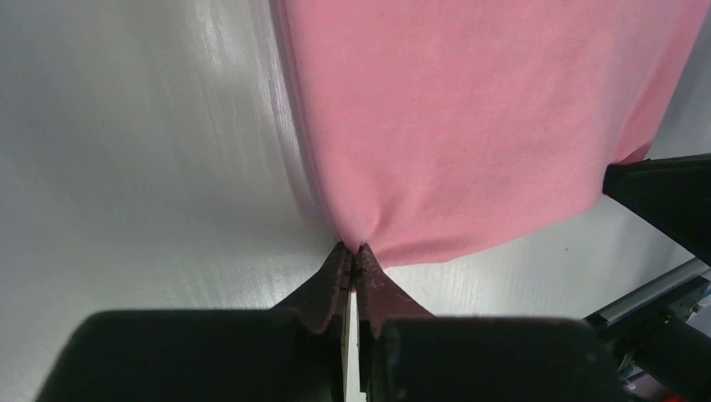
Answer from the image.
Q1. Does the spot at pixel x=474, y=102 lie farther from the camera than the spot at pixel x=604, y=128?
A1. no

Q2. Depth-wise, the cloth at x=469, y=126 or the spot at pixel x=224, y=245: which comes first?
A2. the spot at pixel x=224, y=245

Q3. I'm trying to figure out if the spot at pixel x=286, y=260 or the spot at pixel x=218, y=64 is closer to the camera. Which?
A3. the spot at pixel x=218, y=64

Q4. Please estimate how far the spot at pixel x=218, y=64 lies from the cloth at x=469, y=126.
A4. 9.7 centimetres

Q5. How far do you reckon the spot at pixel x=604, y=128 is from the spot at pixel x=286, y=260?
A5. 16.9 centimetres

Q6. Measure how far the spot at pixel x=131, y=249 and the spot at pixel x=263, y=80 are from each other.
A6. 6.7 centimetres

